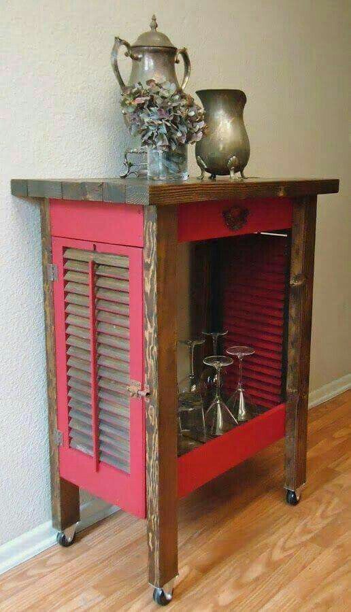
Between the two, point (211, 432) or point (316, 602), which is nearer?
point (316, 602)

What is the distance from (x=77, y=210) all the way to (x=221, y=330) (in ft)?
2.66

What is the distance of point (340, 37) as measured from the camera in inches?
104

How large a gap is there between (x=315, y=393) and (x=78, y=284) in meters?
1.63

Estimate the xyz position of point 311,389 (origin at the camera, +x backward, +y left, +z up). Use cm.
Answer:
(-277, -61, -37)

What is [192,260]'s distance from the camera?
81.6 inches

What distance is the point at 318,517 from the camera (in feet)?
6.05

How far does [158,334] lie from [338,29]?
1.92m

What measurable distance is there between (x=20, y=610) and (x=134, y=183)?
3.34ft

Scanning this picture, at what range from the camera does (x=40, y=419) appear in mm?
1658

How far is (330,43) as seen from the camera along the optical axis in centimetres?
258

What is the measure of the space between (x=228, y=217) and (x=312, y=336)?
1349 millimetres

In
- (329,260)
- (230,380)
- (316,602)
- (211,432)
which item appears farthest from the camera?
(329,260)

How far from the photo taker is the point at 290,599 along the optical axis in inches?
58.2

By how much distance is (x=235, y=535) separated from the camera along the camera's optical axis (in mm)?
1747

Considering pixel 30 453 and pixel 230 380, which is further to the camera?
pixel 230 380

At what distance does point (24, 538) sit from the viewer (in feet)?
5.38

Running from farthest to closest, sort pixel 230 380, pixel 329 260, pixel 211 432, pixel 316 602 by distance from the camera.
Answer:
pixel 329 260 → pixel 230 380 → pixel 211 432 → pixel 316 602

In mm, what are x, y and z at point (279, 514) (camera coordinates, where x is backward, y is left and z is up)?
(-1862, -315, -628)

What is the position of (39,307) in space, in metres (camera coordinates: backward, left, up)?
(-1.62, 0.35, 0.00)

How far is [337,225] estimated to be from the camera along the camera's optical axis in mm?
2771

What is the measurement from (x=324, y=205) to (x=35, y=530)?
1761 millimetres

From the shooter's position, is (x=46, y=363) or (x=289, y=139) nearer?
(x=46, y=363)
